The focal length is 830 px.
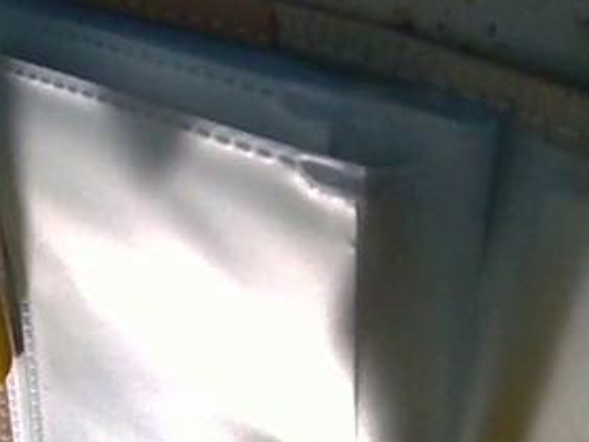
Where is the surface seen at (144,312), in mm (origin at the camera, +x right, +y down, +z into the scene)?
(-18, 11, 95)

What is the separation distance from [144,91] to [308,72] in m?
0.02

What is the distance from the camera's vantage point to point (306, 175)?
73mm

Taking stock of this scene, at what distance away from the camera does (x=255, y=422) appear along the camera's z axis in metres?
0.09

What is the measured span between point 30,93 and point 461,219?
55 mm

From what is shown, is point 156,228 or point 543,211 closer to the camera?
point 543,211

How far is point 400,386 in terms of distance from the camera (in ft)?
0.24

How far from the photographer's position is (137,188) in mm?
89

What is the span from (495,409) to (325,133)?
0.03 meters

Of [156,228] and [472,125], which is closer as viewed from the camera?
[472,125]

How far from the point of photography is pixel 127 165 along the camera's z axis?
0.293 feet

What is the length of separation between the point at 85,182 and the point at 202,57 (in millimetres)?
24

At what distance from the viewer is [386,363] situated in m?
0.07

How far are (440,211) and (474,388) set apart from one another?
0.02 meters

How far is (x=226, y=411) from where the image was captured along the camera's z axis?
9.0 centimetres

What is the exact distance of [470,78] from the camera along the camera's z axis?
70 millimetres

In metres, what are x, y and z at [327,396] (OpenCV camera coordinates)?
(0.003, 0.017, 0.079)

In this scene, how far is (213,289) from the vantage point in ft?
0.28

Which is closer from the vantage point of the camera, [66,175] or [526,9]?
[526,9]

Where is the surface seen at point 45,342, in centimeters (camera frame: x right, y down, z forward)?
(-3.5, 1.7, 11.3)
